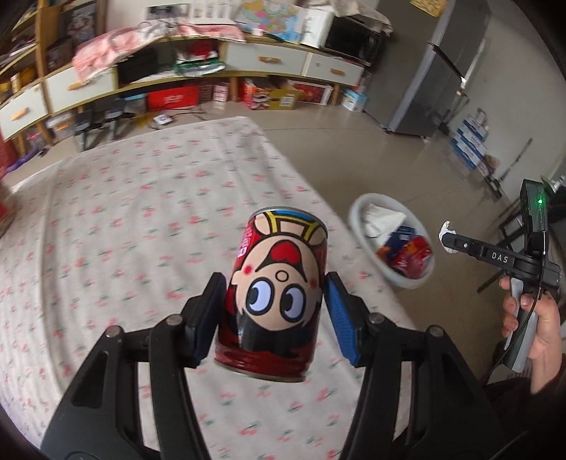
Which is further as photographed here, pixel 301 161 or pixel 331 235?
pixel 301 161

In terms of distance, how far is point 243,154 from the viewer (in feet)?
1.070

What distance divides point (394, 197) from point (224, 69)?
104.7 centimetres

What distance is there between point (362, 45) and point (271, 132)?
0.914 metres

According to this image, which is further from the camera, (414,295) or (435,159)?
(435,159)

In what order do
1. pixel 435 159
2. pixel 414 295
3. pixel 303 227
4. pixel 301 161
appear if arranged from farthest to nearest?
pixel 435 159, pixel 301 161, pixel 414 295, pixel 303 227

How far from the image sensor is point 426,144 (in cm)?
159.8

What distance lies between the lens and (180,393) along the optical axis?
0.043 meters

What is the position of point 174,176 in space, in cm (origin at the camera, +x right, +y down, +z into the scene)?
(-13.6, -6.3, 27.2)

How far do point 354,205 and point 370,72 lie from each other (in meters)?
1.565

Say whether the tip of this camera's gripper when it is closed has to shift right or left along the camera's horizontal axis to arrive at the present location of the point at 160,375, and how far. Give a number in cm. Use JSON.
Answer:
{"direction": "left", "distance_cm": 3.4}

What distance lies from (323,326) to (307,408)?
88 mm

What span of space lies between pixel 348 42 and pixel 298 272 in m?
1.456

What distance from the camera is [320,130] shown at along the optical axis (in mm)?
1107

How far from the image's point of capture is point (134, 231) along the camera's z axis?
21.5cm

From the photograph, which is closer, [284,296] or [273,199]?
[284,296]

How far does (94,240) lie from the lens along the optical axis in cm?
19.3

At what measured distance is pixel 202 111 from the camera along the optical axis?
981mm

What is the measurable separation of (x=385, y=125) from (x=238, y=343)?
5.697ft

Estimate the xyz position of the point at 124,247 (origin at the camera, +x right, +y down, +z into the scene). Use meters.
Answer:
(-0.167, 0.027, 0.201)

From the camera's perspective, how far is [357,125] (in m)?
1.301

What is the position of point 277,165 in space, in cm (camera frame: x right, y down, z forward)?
(0.6, -9.1, 33.9)

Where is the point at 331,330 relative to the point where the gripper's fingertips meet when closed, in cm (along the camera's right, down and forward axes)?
(5.9, 7.5, 6.8)

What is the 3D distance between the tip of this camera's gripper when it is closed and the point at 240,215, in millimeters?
141

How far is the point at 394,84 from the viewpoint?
114.5cm

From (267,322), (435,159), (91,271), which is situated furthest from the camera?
(435,159)

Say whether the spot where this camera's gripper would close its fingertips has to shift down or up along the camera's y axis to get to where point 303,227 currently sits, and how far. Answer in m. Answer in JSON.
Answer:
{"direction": "up", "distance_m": 0.032}
